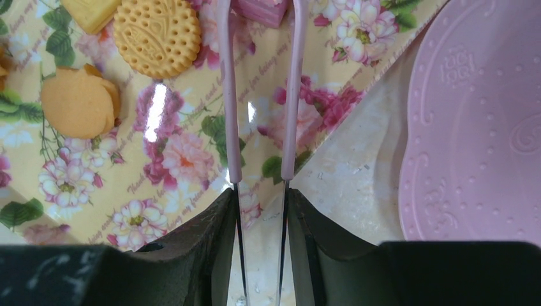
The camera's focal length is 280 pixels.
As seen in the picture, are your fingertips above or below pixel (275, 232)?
above

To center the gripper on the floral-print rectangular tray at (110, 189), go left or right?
left

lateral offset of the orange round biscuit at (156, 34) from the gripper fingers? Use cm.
5.7 to the left

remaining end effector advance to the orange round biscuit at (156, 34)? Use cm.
6.4

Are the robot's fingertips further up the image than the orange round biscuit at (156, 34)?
no

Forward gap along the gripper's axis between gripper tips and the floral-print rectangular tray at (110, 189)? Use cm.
1.6

